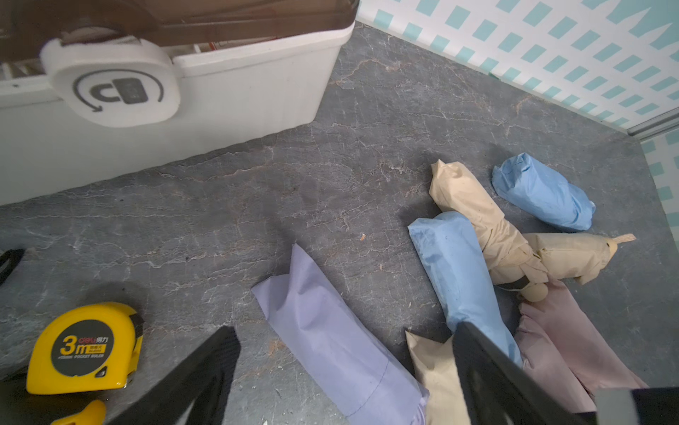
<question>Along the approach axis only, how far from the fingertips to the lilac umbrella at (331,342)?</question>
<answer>2.4 in</answer>
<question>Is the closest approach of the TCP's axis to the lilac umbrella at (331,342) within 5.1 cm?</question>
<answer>No</answer>
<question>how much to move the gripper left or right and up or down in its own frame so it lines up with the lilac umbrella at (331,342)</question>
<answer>Left by 0.4 in, down by 3.5 in</answer>
